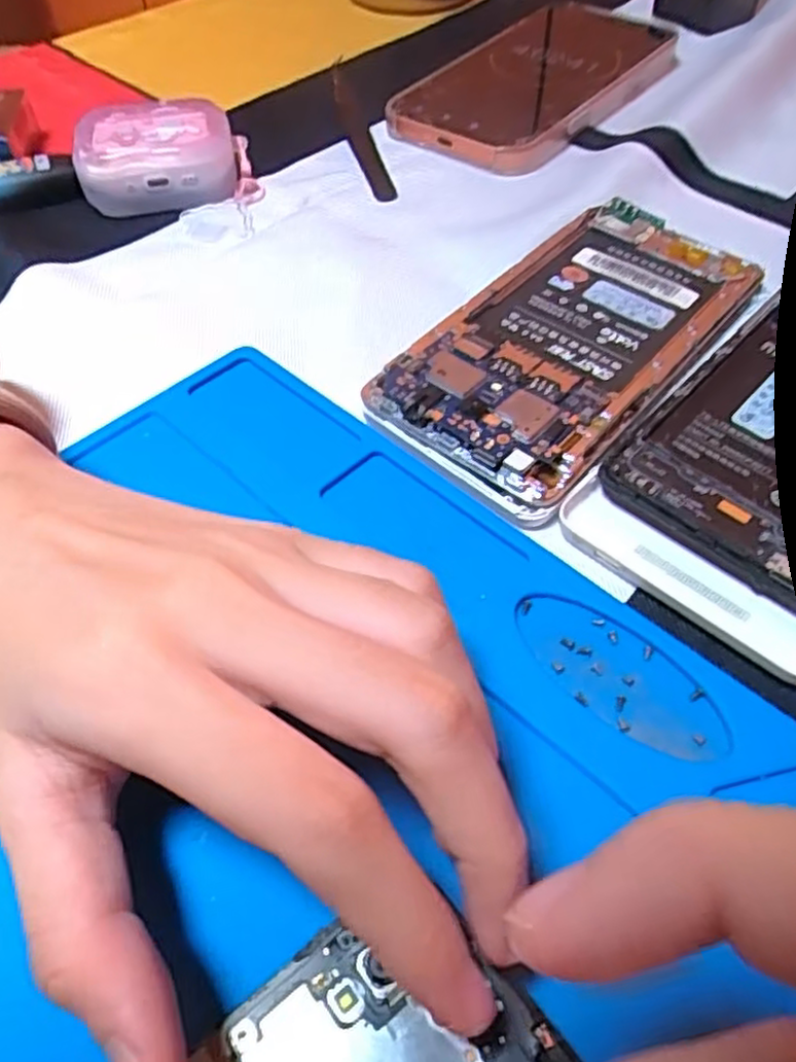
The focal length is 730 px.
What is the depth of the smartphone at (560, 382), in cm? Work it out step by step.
Opposite edges: (667, 225), (441, 466)
True size across the view: about 10.9 cm
Size in the image = sqrt((667 - 441)^2 + (466 - 225)^2) = 330 px
Depth = focal length * true size / size in the image = 730 * 10.9 / 330 = 24.1 cm
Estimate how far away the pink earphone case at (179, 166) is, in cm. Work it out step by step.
Opposite edges: (72, 165), (247, 143)
True size across the view: about 7.6 cm
Size in the image = sqrt((247 - 72)^2 + (165 - 143)^2) = 176 px
Depth = focal length * true size / size in the image = 730 * 7.6 / 176 = 31.5 cm
